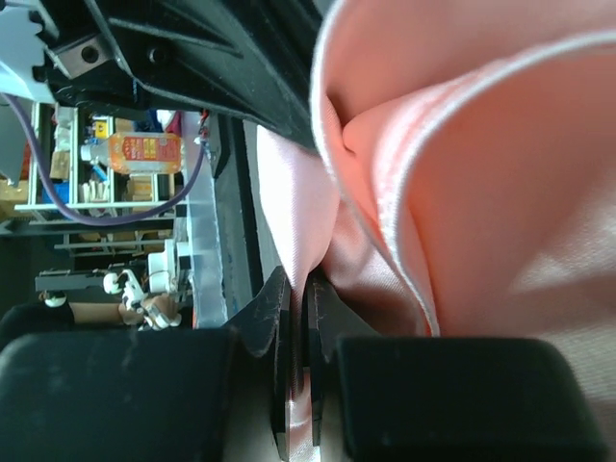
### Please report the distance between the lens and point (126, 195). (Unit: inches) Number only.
130.1

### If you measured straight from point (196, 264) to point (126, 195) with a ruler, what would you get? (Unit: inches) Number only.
118.0

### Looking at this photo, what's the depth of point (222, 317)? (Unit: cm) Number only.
42.6

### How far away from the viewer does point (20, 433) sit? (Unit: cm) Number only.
2.9

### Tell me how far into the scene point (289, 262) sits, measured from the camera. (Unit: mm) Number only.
118

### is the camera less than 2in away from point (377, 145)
No

